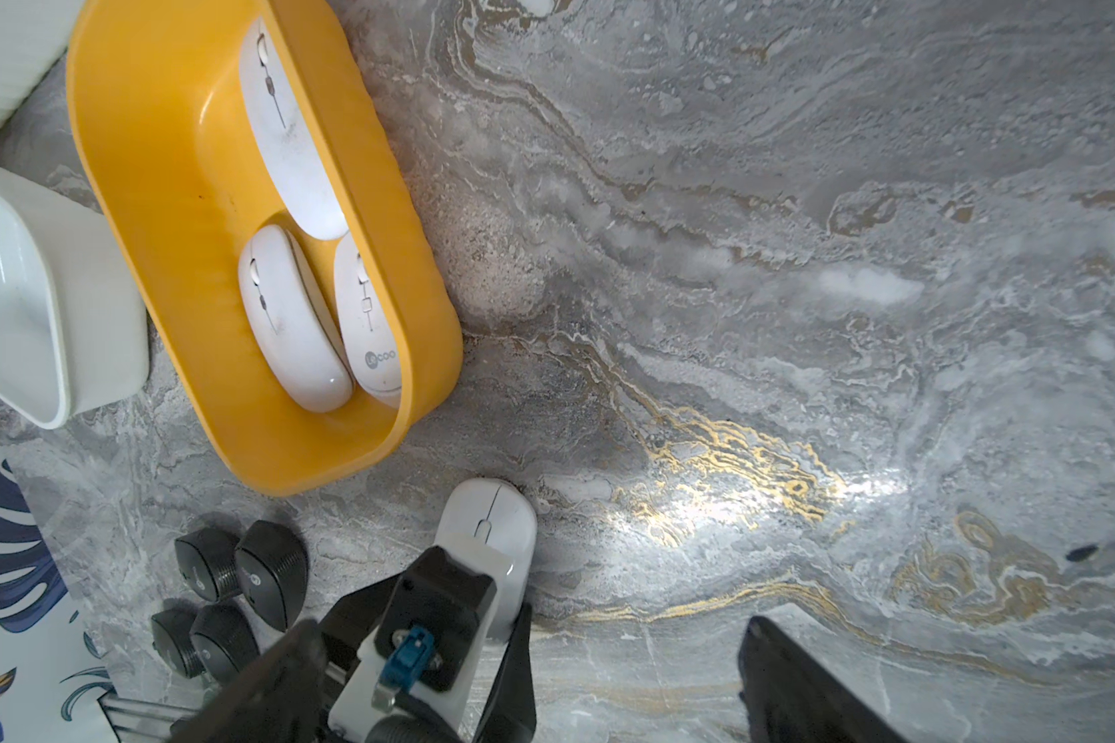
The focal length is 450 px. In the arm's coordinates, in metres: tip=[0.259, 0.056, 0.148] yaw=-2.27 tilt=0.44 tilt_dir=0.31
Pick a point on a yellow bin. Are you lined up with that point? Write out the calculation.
Yellow bin: at (146, 208)
Where the gripper would land: (648, 434)
Offset right in the picture ≈ -0.296 m
Offset up in the picture ≈ 0.108 m
Picture right, in the arm's axes = (cos(yaw), sin(yaw)) = (cos(-2.27), sin(-2.27)) = (-0.644, -0.765)
Picture up, in the arm's axes = (-sin(yaw), cos(yaw)) = (0.765, -0.644)
Move = offset right · picture right + offset up · picture up = -0.296 · (-0.644, -0.765) + 0.108 · (0.765, -0.644) = (0.273, 0.157) m
Goal = tip + move = (0.259, 0.056) + (0.273, 0.157) = (0.532, 0.213) m
Distance to move = √(0.273² + 0.157²) = 0.315 m
Lined up (within 0.02 m)? 0.315 ≥ 0.02, so no
